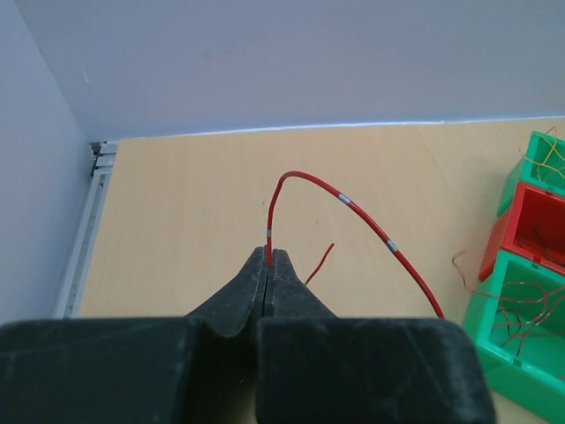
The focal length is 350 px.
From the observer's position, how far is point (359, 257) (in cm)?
43.6

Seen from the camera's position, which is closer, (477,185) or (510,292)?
(510,292)

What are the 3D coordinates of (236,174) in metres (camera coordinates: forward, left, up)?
(0.515, 0.073, 0.063)

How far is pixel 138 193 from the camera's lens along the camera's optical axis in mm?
484

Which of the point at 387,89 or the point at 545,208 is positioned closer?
the point at 545,208

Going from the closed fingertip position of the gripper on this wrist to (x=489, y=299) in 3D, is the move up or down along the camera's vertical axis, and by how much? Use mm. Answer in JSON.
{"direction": "down", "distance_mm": 62}

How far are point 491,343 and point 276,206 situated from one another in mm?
293

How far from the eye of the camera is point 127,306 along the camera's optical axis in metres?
0.383

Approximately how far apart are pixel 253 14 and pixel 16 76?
0.287m

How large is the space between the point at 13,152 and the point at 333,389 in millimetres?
461

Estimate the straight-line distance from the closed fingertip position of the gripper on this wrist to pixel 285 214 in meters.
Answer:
0.324

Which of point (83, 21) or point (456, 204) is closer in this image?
point (83, 21)

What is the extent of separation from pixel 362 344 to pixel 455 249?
47.1 cm

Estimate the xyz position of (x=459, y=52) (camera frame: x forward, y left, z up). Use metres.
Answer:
(0.524, -0.267, 0.252)

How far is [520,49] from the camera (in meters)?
0.532

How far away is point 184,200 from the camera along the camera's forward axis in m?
0.480

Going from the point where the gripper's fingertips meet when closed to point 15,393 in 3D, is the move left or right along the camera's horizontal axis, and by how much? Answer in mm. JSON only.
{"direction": "left", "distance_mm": 18}

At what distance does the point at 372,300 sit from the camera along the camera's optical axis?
15.76 inches

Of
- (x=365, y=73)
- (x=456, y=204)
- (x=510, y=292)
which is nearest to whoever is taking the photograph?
(x=510, y=292)

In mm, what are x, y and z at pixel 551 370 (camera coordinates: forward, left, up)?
(358, -279, -161)

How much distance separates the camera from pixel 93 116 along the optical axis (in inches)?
20.75

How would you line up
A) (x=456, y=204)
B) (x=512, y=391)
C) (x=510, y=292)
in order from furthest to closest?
(x=456, y=204)
(x=510, y=292)
(x=512, y=391)

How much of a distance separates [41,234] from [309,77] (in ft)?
1.377

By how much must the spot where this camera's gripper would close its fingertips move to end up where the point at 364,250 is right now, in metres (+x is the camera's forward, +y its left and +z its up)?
(0.293, -0.107, -0.027)

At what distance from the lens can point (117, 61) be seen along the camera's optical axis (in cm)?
46.7

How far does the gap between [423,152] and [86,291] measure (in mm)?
522

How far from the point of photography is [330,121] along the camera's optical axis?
597 mm
